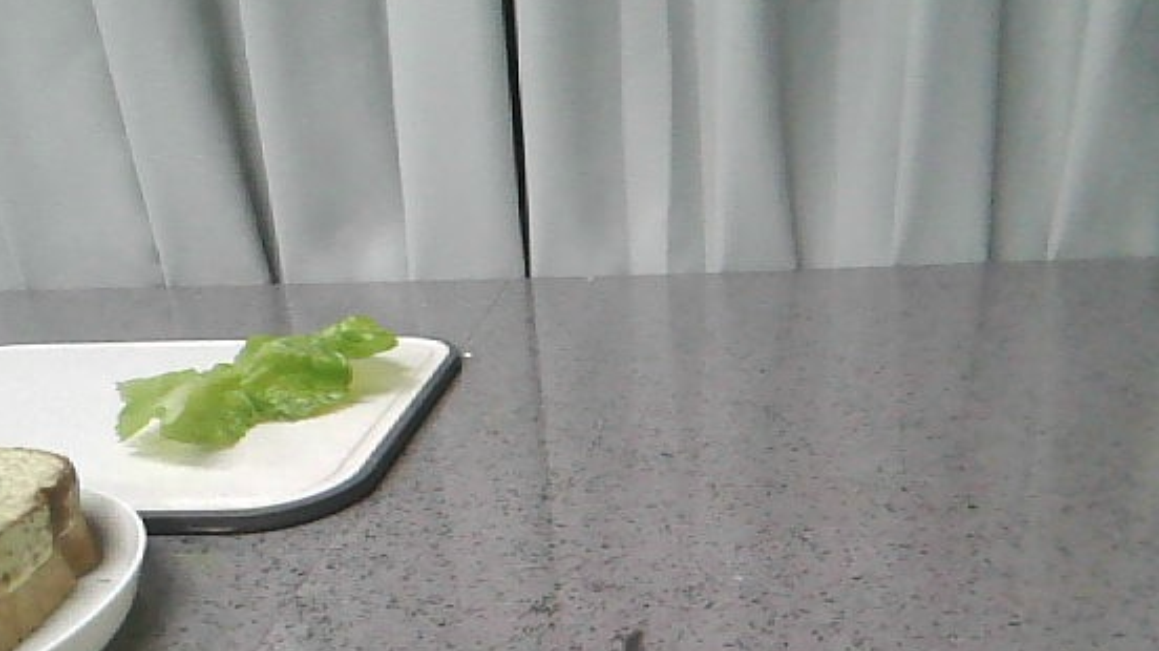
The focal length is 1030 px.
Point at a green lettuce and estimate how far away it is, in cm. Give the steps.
Position in the image: (294, 376)
Opposite edges: (119, 432), (395, 339)
Apparent size = sqrt((395 - 119)^2 + (432 - 339)^2) = 291 px
True size ≈ 13.6 cm
Depth = focal length * true size / apparent size = 1030 * 13.6 / 291 = 48.1 cm
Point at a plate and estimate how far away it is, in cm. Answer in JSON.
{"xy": [74, 633], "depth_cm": 28.7}
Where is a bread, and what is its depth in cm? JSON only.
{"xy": [13, 544], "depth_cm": 31.2}
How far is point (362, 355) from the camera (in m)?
0.52
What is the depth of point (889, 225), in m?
0.74
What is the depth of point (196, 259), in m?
0.79
